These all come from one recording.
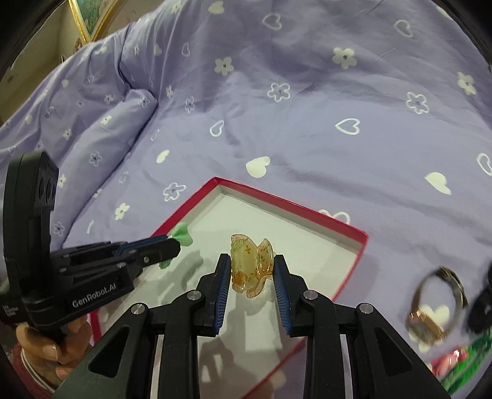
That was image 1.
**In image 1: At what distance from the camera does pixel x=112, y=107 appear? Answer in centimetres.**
Looks like 54.6 centimeters.

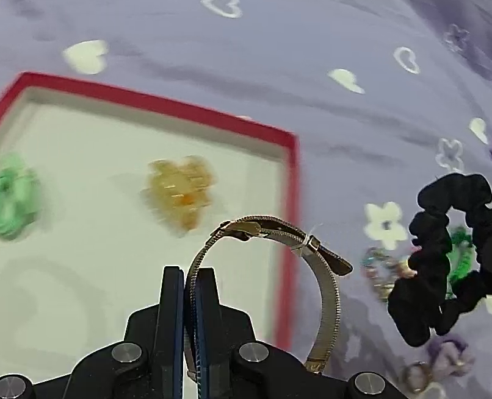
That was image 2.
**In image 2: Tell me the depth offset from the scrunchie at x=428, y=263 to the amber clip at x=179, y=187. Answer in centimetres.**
The amber clip at x=179, y=187 is 5.9 centimeters farther back.

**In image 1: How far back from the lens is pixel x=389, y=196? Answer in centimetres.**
Pixel x=389, y=196 sits about 15.5 centimeters away.

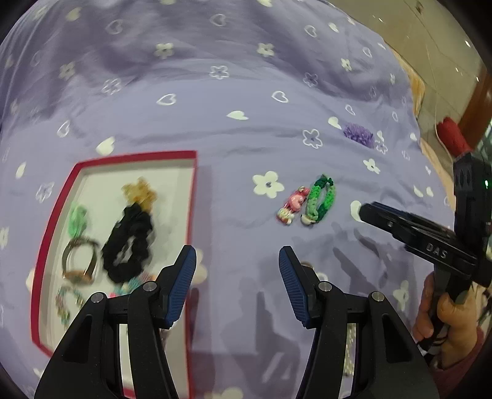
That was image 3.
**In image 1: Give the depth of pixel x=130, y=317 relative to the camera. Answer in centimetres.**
I'd say 5.7 centimeters.

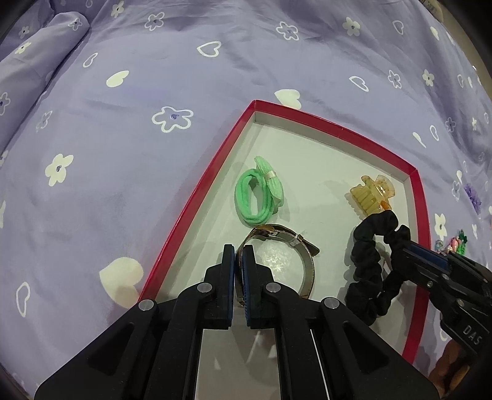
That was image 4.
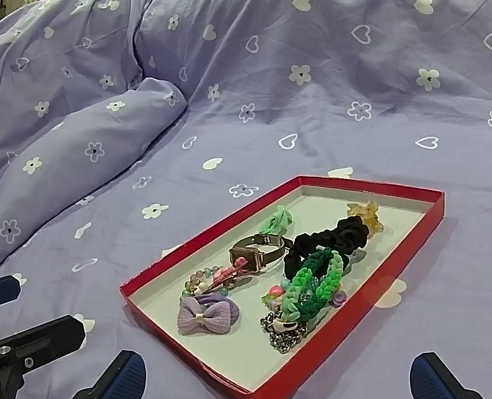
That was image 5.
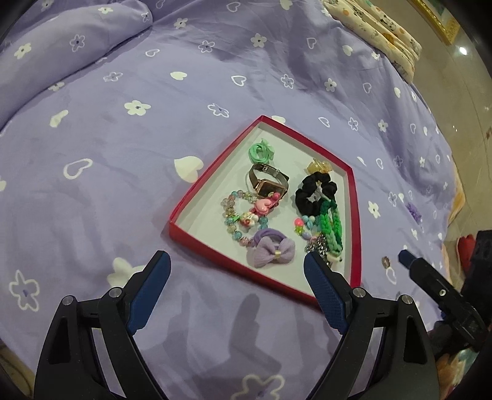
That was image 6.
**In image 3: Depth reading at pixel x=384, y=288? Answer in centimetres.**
It's 17.0 centimeters away.

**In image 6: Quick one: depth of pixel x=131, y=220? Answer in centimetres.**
Estimated at 15.6 centimeters.

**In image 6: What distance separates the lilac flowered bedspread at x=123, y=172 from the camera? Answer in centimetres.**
18.1 centimeters or so.

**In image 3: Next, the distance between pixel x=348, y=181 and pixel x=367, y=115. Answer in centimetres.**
Around 37.7 centimeters, point to point.

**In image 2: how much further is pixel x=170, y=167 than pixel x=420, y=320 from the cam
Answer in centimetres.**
Something like 7.1 centimeters.

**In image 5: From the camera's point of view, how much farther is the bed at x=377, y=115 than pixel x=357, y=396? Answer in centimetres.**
by 37.9 centimeters

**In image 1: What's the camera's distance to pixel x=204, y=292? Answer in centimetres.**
Approximately 8.3 centimeters.

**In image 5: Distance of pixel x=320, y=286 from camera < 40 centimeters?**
yes

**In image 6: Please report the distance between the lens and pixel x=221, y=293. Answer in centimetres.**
Somewhere near 14.7 centimeters.

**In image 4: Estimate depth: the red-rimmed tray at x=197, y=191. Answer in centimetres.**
Approximately 12.5 centimeters.

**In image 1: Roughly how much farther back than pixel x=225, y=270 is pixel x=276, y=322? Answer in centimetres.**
That's about 3.1 centimeters.

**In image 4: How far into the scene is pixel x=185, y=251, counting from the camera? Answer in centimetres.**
Looks like 12.5 centimeters.

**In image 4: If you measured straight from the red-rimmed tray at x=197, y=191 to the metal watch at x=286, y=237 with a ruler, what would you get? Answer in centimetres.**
It's about 7.2 centimeters.

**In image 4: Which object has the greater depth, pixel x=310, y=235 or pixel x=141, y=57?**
Pixel x=141, y=57 is farther.

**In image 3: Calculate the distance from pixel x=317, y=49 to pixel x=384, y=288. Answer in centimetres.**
Around 54.9 centimeters, point to point.

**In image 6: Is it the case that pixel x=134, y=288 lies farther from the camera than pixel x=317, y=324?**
no

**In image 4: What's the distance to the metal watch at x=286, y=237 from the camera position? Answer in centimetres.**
Roughly 13.5 centimeters.

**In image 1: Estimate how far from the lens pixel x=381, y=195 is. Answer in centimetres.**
It's about 16.1 centimeters away.

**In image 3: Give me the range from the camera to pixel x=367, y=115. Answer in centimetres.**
Depth: 45.2 centimeters.

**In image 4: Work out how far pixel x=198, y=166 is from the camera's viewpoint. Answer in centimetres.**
15.3 centimeters or so.

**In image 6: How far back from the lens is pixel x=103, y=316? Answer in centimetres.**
I'd estimate 5.1 centimeters.

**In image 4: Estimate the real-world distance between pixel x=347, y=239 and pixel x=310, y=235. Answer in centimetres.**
About 3.5 centimeters apart.

